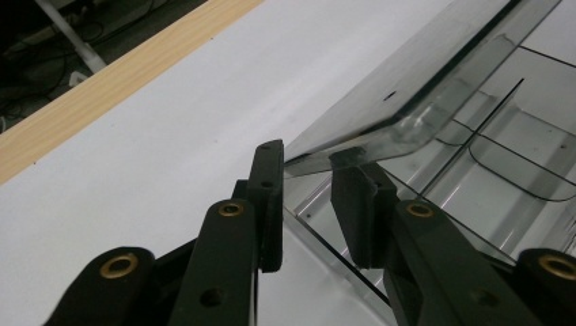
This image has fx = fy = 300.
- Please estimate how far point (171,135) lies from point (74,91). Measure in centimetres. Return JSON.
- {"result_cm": 17.5}
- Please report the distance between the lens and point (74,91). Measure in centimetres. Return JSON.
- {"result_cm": 33.0}
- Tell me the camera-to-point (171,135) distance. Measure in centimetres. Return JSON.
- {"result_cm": 24.8}
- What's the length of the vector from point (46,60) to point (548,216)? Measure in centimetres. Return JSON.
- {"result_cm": 180.8}
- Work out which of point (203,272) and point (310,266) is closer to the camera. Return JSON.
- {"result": "point (203,272)"}
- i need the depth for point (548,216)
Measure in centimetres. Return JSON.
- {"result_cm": 17.6}
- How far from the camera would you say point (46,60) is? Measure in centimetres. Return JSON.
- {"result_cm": 135.4}
